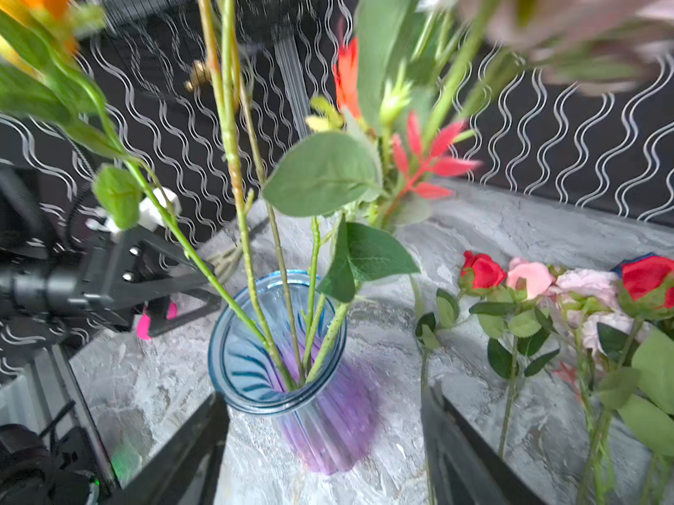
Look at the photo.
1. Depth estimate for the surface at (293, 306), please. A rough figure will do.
9 in
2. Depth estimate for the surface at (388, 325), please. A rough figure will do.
17 in
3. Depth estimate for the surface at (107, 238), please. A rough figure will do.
9 in
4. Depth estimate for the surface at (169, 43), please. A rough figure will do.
20 in
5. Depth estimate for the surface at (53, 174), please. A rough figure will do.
17 in
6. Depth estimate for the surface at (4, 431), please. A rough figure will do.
11 in
